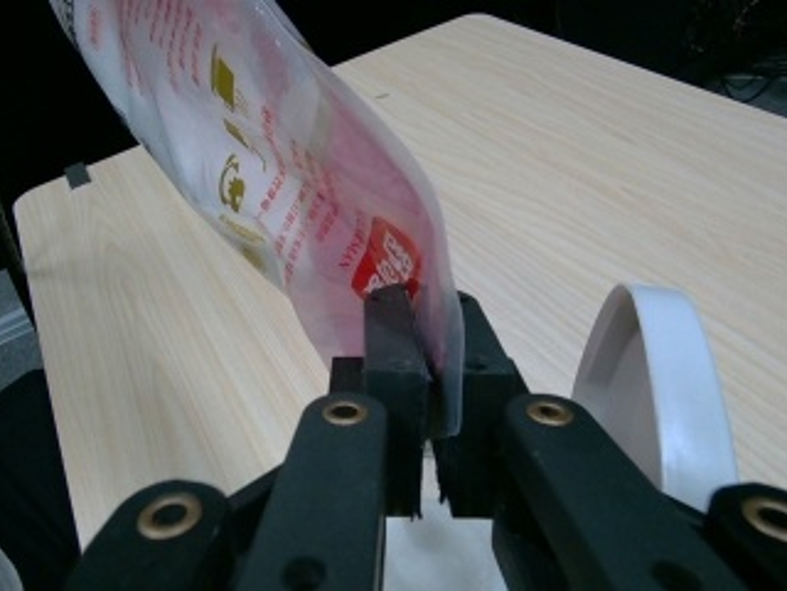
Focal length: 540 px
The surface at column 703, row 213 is 0 millimeters above the work surface.
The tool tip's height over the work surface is 181 millimeters.
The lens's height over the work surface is 268 millimeters.
